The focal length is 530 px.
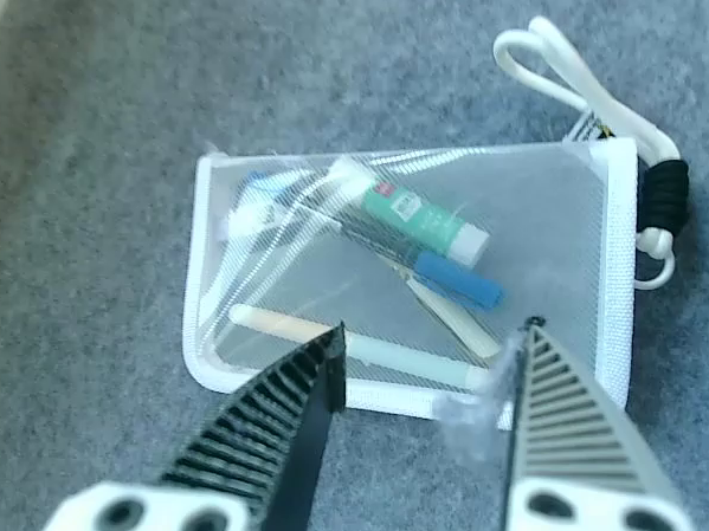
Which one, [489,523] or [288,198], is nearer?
[489,523]

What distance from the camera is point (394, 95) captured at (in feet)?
0.91

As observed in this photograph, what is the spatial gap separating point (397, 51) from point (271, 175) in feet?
0.31

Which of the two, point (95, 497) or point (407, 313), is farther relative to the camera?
point (407, 313)

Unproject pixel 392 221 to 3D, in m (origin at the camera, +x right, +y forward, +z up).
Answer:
(0.019, 0.272, 0.022)

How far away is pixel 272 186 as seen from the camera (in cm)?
30.0

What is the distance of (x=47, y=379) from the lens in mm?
345

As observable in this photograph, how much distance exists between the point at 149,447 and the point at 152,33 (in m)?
0.26

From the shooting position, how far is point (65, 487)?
329mm

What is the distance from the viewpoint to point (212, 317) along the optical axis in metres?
0.30

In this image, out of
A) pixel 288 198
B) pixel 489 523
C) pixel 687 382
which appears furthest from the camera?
pixel 288 198

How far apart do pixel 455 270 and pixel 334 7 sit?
0.16m

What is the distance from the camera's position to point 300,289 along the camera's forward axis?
0.29 metres

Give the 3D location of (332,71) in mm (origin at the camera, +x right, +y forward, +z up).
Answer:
(-12, 294, 107)

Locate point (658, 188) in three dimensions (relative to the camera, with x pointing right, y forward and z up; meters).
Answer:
(0.129, 0.226, 0.033)

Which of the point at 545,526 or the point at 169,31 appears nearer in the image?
the point at 545,526

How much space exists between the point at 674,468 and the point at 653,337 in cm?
5.3

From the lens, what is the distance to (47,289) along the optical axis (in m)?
0.35

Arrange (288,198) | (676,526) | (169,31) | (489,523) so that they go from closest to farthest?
1. (676,526)
2. (489,523)
3. (288,198)
4. (169,31)

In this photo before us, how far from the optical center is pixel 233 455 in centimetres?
9.2

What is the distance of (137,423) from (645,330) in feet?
0.89

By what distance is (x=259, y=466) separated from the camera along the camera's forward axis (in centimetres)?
9.1

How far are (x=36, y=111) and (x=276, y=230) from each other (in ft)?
0.71
